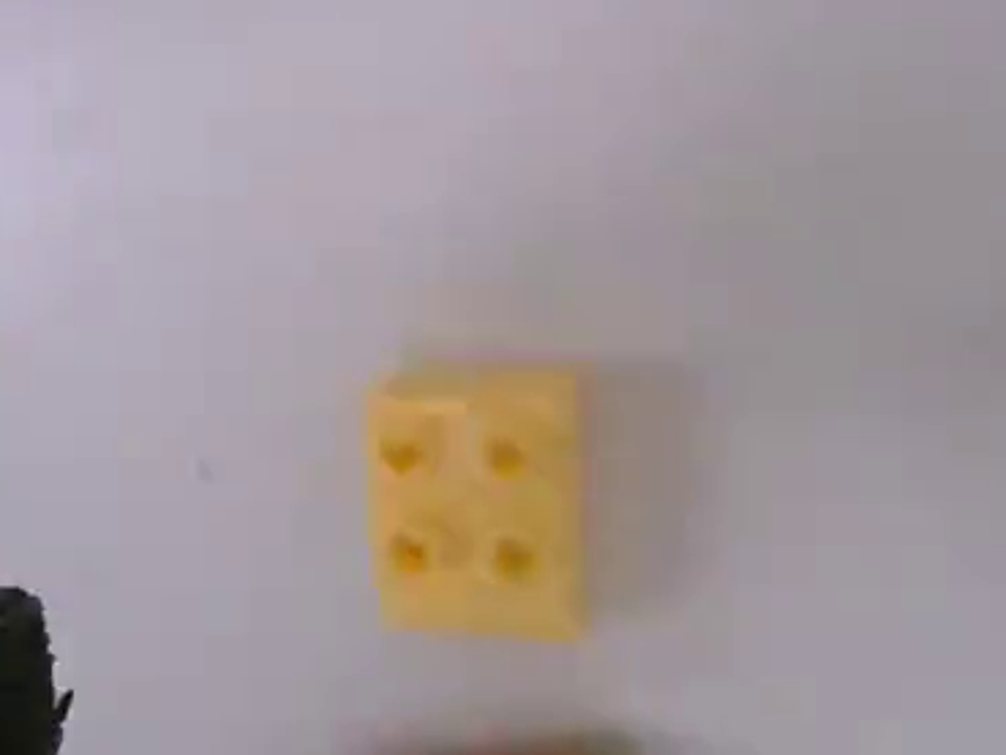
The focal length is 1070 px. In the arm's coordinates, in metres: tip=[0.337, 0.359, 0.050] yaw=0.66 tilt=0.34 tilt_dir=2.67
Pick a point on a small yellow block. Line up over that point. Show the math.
Small yellow block: at (475, 508)
Where the gripper would land: (642, 388)
Offset right in the picture ≈ -0.025 m
Offset up in the picture ≈ -0.016 m
Picture right, in the arm's axes = (cos(yaw), sin(yaw)) = (cos(0.66), sin(0.66)) = (0.790, 0.613)
Picture up, in the arm's axes = (-sin(yaw), cos(yaw)) = (-0.613, 0.790)
Move = offset right * picture right + offset up * picture up = -0.025 * (0.790, 0.613) + (-0.016) * (-0.613, 0.790) = (-0.010, -0.028) m
New position = tip + move = (0.337, 0.359) + (-0.010, -0.028) = (0.327, 0.331) m
Length of the move = sqrt((-0.010)^2 + (-0.028)^2) = 0.030 m
Lined up already (within 0.02 m)? 0.030 >= 0.02, so no
